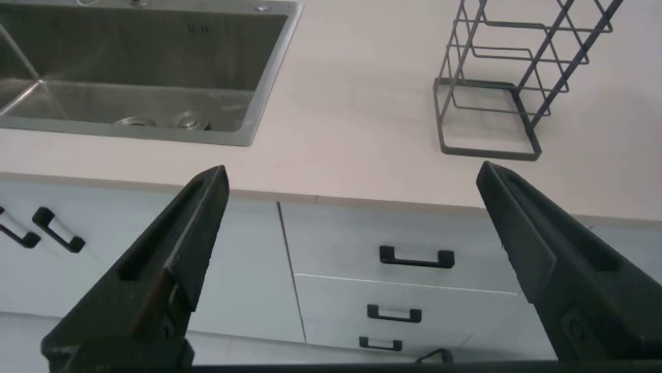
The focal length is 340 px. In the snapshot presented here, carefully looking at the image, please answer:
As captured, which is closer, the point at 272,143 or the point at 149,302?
the point at 149,302

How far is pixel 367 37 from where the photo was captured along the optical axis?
2.003 ft

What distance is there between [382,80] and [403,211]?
0.800 feet

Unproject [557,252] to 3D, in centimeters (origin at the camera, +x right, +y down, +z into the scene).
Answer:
(5.8, 1.6, 8.5)

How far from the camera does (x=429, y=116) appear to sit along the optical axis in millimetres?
465

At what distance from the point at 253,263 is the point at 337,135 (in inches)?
9.40

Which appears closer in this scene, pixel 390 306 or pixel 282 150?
pixel 282 150

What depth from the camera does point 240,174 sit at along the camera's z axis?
38.7 cm

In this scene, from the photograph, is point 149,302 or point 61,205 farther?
point 61,205

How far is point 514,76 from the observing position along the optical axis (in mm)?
549

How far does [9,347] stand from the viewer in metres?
0.96

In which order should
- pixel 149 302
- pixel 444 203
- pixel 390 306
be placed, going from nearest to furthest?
1. pixel 149 302
2. pixel 444 203
3. pixel 390 306

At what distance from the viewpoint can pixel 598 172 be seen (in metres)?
0.41

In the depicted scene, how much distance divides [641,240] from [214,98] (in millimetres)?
756

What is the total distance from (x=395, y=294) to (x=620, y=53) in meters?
0.60

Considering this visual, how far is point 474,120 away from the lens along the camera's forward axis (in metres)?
0.46

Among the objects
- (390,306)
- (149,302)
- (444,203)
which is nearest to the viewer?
(149,302)

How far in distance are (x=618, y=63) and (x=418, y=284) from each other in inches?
20.81

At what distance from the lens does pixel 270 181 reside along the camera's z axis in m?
0.38

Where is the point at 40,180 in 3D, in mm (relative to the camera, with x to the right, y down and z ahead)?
(-334, -11, 384)

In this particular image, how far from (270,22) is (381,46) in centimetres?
22.6

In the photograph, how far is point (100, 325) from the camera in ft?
0.22

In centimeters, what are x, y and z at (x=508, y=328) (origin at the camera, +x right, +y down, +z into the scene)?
(35.2, 27.4, 66.1)
